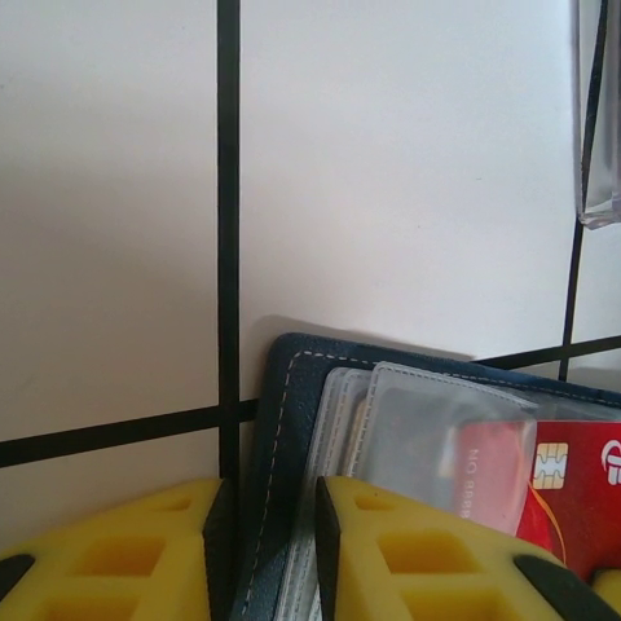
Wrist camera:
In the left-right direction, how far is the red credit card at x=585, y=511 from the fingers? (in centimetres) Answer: right by 7.4 cm
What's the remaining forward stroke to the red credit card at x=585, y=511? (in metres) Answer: approx. 0.018 m
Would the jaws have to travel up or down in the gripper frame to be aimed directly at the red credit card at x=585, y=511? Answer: down
